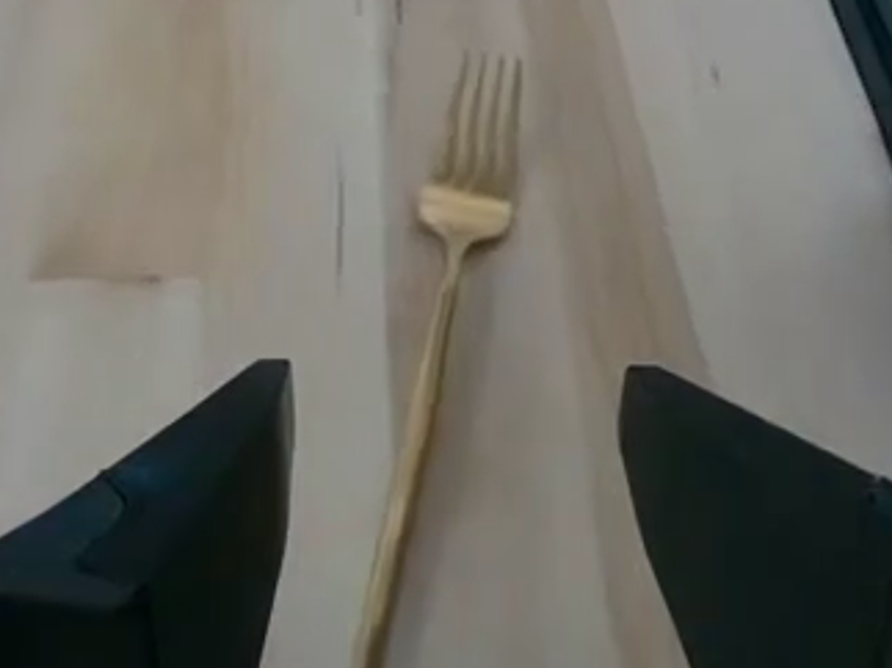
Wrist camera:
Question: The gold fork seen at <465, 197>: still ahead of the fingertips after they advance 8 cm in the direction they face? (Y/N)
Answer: Y

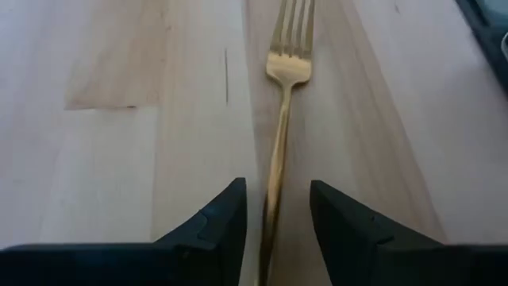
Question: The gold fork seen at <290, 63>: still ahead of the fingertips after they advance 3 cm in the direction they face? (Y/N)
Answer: Y

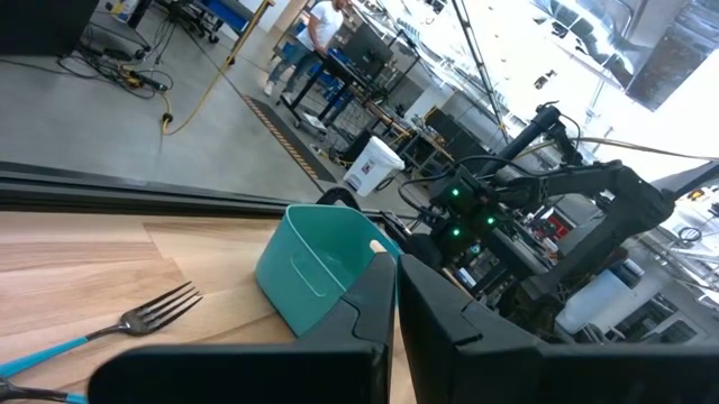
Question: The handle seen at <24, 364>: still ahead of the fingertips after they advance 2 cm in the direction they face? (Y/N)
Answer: Y

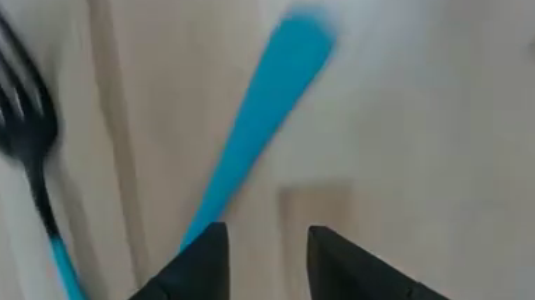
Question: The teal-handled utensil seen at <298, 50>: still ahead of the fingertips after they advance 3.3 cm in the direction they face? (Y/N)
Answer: Y

